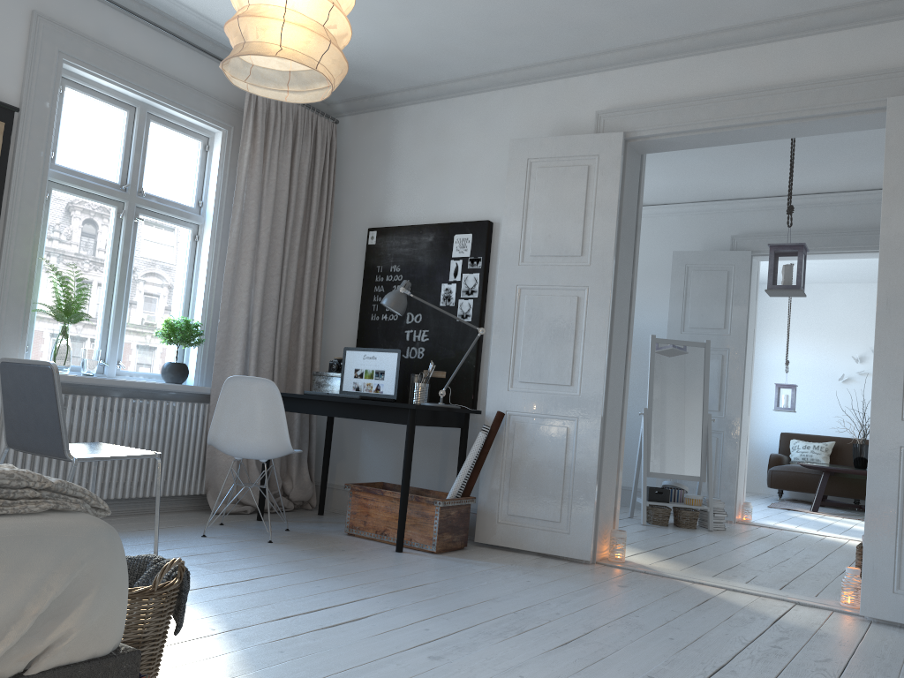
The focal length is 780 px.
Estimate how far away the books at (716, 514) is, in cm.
618.5
